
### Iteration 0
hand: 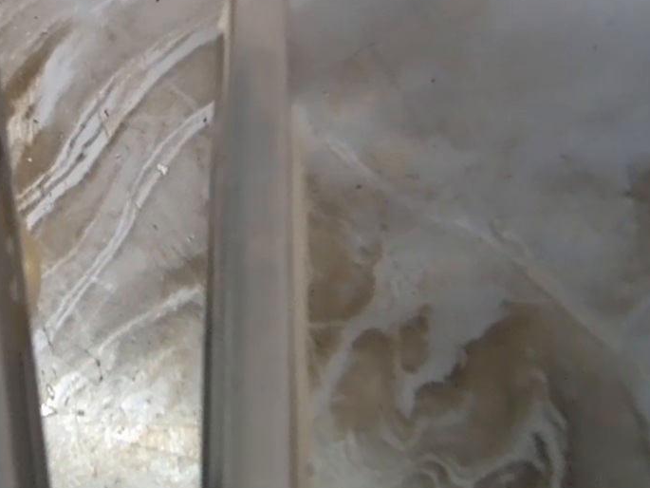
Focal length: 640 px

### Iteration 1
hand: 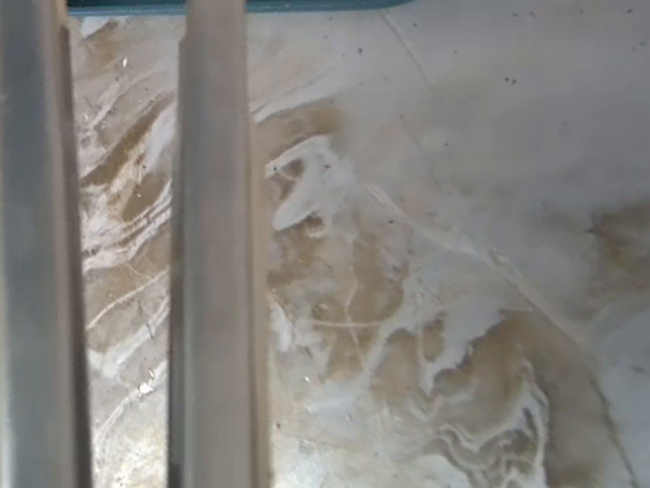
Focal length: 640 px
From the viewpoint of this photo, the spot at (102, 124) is 21 centimetres away.
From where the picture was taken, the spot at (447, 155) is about 20 centimetres away.
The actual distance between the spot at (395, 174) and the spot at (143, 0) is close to 10 centimetres.
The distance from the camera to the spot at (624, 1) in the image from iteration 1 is 20 centimetres.

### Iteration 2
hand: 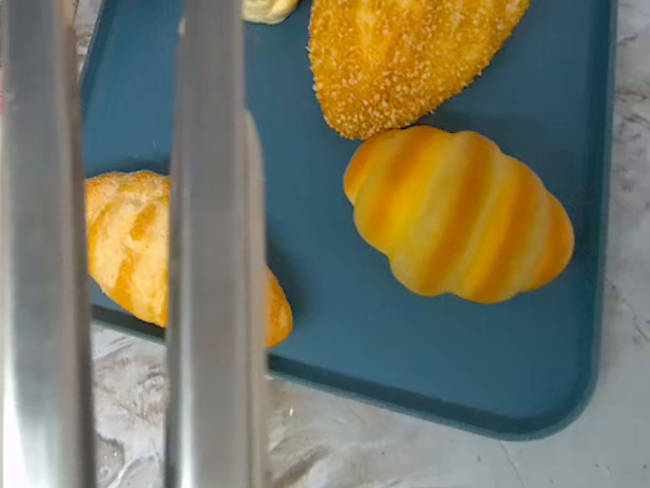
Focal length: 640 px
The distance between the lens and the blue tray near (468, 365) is 32 centimetres.
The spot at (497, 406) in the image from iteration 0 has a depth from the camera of 15 centimetres.
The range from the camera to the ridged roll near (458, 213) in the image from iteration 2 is 28 centimetres.
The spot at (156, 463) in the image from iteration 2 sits 32 centimetres from the camera.
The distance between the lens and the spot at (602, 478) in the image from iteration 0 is 15 centimetres.
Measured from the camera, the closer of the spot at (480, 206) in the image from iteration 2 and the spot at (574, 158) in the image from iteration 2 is the spot at (480, 206) in the image from iteration 2.
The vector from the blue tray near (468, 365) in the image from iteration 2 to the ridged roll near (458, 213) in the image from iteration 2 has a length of 7 centimetres.
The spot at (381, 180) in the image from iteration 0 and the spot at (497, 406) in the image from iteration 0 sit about 5 centimetres from each other.
